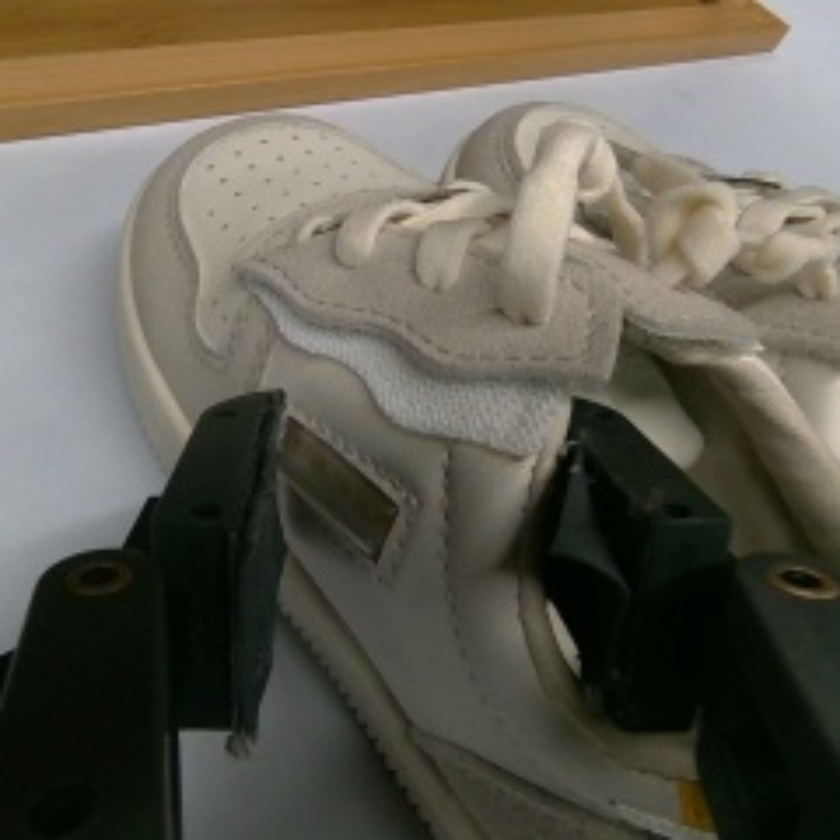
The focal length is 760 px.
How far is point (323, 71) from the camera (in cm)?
21.8
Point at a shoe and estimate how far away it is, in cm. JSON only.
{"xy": [355, 288], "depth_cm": 9.1}
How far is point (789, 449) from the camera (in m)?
0.096
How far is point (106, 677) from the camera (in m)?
0.056
